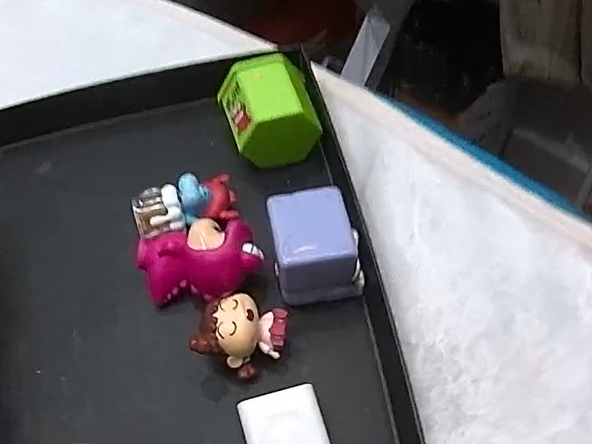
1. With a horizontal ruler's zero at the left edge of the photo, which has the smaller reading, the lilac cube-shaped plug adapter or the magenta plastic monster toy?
The magenta plastic monster toy
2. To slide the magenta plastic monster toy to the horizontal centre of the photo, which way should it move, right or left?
Right
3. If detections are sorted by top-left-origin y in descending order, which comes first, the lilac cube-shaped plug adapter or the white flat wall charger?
The white flat wall charger
